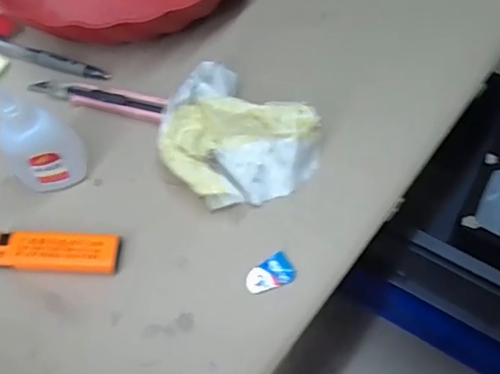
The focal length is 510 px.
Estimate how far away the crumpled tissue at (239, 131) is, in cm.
33.6
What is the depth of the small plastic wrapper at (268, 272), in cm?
31.6
